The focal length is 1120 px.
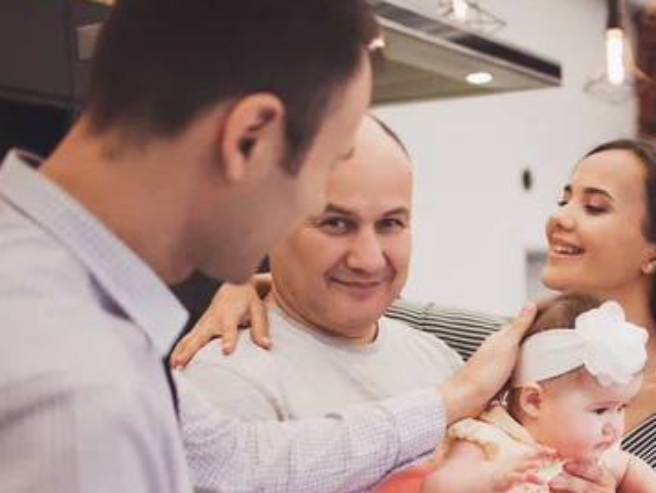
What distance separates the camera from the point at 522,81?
13.4 ft

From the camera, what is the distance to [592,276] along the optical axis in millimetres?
2084

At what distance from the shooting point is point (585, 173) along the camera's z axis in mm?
2152

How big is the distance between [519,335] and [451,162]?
4554 mm

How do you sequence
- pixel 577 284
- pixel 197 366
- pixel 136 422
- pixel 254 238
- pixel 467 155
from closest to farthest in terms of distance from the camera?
pixel 136 422 → pixel 254 238 → pixel 197 366 → pixel 577 284 → pixel 467 155

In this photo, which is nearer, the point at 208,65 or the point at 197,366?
the point at 208,65

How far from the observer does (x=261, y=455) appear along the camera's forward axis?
1209mm

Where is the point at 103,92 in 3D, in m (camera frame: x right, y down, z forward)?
(-0.18, -0.12, 0.92)

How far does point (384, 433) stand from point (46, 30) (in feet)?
8.88

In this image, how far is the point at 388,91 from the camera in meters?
4.37

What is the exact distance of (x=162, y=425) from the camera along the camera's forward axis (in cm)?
84

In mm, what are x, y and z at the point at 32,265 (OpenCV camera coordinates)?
(-221, 15, 857)

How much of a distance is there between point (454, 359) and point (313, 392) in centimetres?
36

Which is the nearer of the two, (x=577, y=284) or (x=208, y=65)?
(x=208, y=65)

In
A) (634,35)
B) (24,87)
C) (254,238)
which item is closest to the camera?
(254,238)

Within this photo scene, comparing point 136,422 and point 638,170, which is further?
point 638,170

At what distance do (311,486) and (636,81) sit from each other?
7.02m

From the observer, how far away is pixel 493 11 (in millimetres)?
6447

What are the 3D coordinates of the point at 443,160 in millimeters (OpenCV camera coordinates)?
(625, -461, 6055)

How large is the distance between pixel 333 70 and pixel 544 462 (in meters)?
0.83

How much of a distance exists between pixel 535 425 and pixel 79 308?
0.92 m

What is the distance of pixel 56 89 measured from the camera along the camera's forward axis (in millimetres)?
3657

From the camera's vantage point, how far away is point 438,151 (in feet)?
19.7
